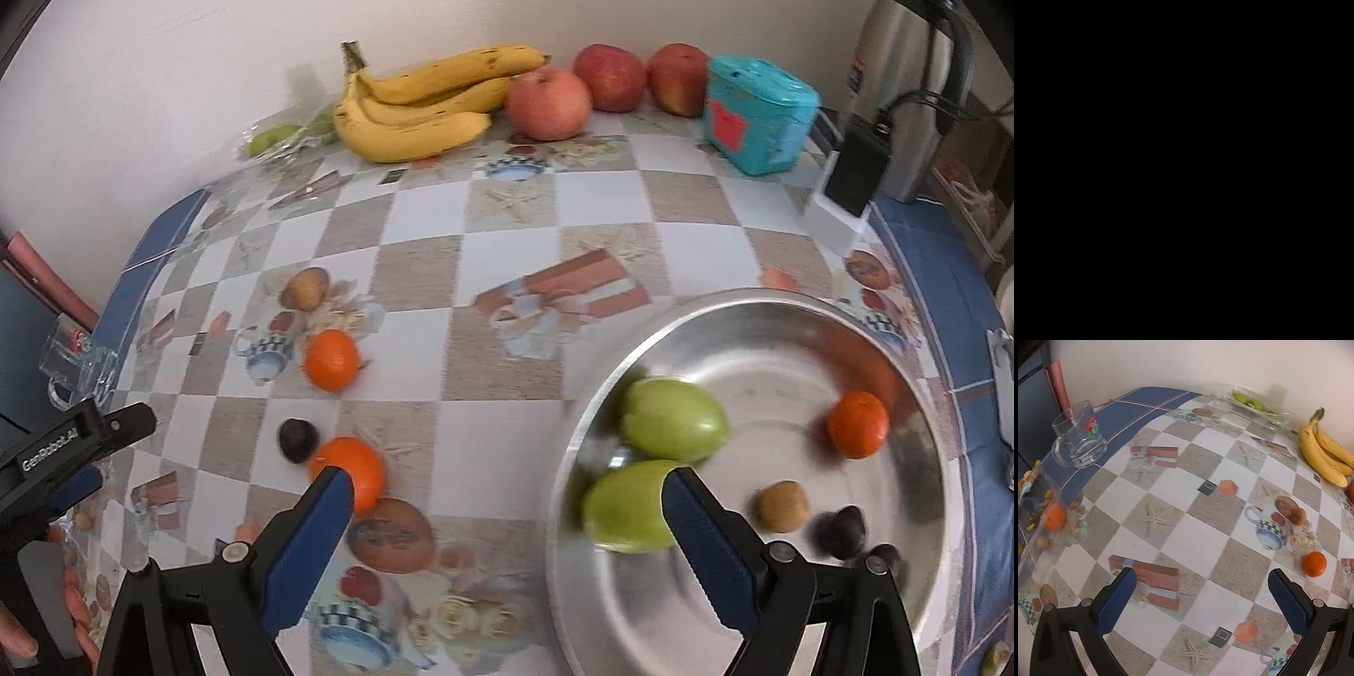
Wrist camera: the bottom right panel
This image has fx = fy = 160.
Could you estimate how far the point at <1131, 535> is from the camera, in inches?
about 8 inches
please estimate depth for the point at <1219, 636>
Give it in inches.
about 5 inches
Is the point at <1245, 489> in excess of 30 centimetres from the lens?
no
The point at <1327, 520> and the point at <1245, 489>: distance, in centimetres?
about 17 centimetres
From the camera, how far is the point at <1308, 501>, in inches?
about 9 inches
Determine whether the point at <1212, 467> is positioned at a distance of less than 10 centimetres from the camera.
no
